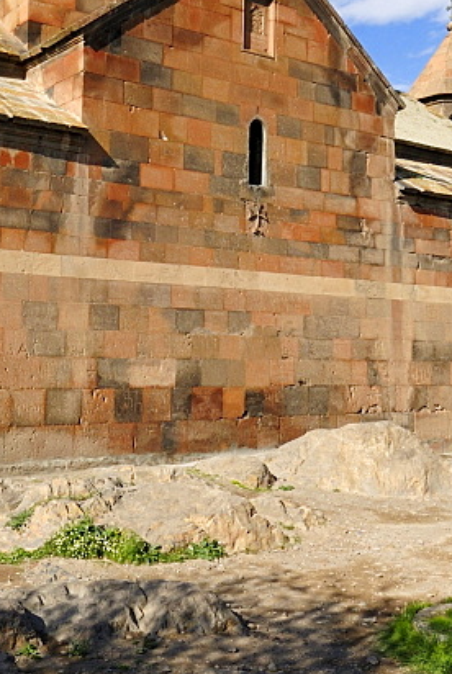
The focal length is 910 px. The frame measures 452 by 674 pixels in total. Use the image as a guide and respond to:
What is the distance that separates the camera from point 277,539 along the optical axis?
29.8ft

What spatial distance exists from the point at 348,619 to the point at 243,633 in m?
1.01

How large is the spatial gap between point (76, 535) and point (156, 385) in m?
3.72

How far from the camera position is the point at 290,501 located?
34.3 ft

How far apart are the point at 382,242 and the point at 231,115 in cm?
369

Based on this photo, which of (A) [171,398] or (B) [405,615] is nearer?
(B) [405,615]

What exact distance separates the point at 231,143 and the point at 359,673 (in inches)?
342

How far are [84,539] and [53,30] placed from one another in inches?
322

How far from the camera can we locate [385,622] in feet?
22.4

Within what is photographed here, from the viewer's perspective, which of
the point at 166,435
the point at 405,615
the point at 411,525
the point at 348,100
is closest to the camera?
the point at 405,615

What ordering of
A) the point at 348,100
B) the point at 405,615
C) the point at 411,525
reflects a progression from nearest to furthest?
the point at 405,615 < the point at 411,525 < the point at 348,100

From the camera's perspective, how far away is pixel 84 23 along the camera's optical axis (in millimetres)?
11306

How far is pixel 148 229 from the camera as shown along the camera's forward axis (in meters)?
12.1

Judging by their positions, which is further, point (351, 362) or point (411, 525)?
point (351, 362)

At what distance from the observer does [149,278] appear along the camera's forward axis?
39.6ft

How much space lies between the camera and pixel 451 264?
16.4 metres

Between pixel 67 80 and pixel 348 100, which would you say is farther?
pixel 348 100

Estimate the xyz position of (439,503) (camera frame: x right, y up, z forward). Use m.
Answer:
(2.48, -1.90, 11.38)

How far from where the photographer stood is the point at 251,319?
43.7 feet

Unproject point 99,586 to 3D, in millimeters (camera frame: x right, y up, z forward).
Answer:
(-892, -1705, 6492)

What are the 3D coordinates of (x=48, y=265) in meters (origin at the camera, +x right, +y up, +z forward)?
(-2.19, 0.89, 11.06)

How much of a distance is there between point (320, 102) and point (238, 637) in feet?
32.6

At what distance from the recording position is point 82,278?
448 inches
